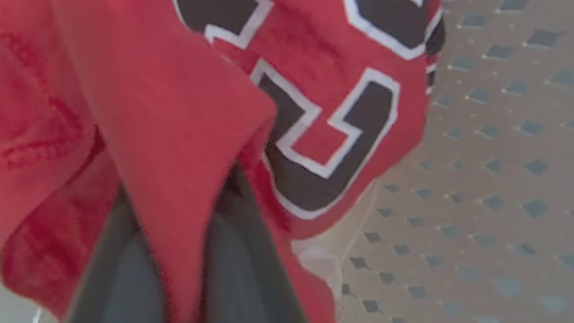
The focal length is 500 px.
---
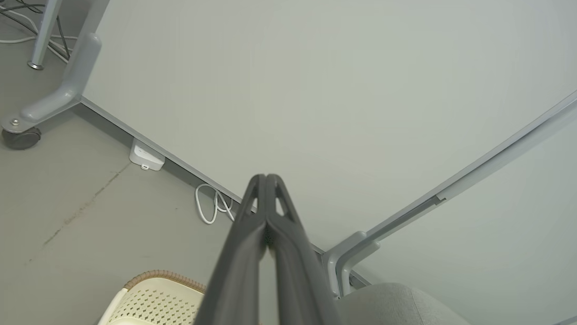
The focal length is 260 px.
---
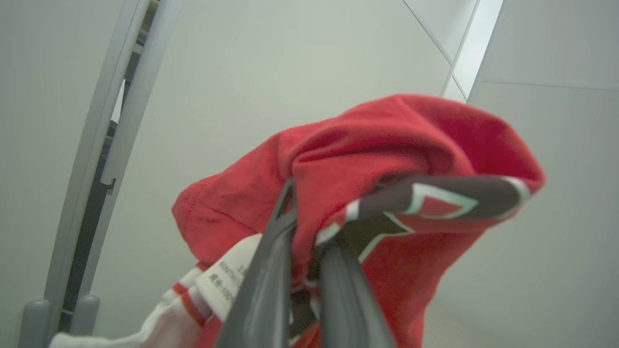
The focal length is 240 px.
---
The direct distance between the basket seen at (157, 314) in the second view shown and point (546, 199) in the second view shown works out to 1.15 m.
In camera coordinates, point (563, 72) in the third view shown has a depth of 0.67 m.
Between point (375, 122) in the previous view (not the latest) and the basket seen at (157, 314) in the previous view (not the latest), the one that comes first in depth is the basket seen at (157, 314) in the previous view (not the latest).
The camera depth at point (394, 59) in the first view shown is 0.11 m.
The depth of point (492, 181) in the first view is 0.17 m.
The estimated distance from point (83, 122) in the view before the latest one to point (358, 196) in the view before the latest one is 0.83 m.
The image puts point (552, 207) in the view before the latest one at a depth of 0.85 m.
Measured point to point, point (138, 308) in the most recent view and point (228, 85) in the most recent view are 0.57 m apart.
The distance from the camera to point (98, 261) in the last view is 0.46 m.
